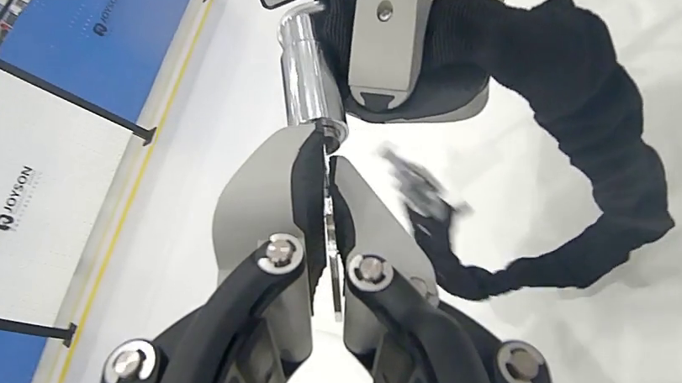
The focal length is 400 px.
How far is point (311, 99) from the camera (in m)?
0.13
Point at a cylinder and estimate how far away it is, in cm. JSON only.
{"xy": [311, 93], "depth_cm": 12.7}
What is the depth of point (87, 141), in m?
2.61
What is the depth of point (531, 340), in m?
0.31
